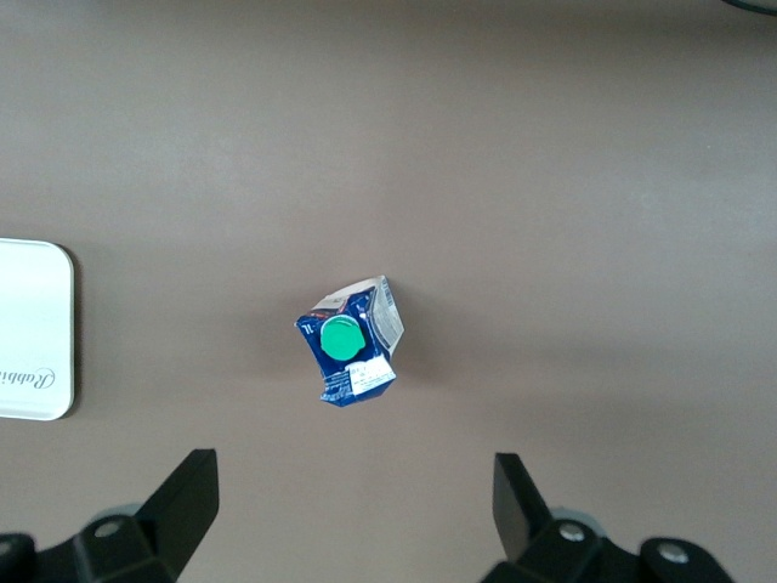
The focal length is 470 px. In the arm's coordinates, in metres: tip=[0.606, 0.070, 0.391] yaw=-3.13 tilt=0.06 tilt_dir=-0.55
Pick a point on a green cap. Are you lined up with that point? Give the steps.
Green cap: at (341, 333)
Where the gripper would land: (393, 322)
Offset right in the picture ≈ -0.034 m
Offset up in the picture ≈ 0.014 m, after correcting for the viewing angle (in raw pixels, the point is below the landing spot)
Picture right, in the arm's axes = (cos(yaw), sin(yaw)) = (cos(-3.13), sin(-3.13)) = (-1.000, -0.012)
Picture up, in the arm's axes = (-sin(yaw), cos(yaw)) = (0.012, -1.000)
Move = offset right × picture right + offset up × picture up = -0.034 × (-1.000, -0.012) + 0.014 × (0.012, -1.000) = (0.034, -0.014) m
New position = tip + move = (0.606, 0.070) + (0.034, -0.014) = (0.640, 0.056) m
Length of the move = √(0.034² + (-0.014)²) = 0.037 m
Lined up (within 0.02 m)? 0.037 ≥ 0.02, so no
